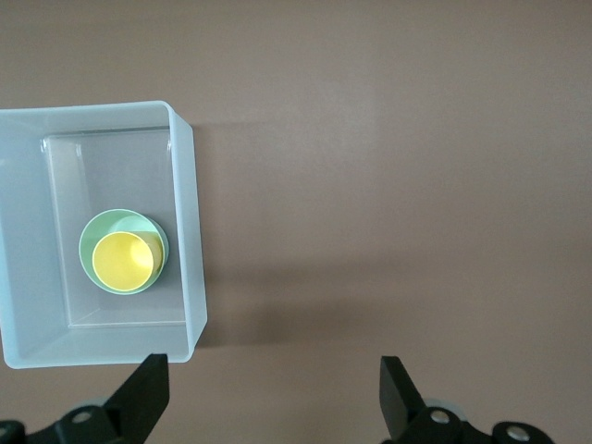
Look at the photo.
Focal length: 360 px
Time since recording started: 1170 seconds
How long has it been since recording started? 1170 seconds
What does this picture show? A pale blue plastic bin holding a yellow cup nested in a green one sits on a plain brownish surface, with two black gripper fingers at the bottom edge.
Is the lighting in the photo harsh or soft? The lighting is fairly soft, with blurry-edged shadows.
Relative to the hand, does the cup at (123, 259) fall on the left or right? left
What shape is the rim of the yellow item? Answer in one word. Round
